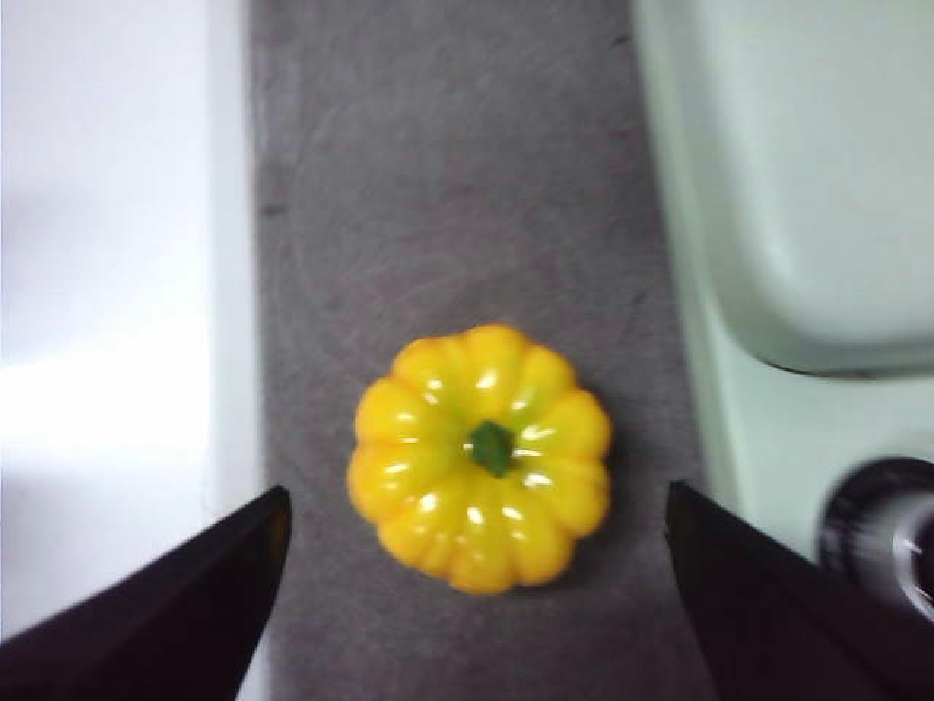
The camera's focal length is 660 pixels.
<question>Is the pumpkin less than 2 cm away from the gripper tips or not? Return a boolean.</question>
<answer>False</answer>
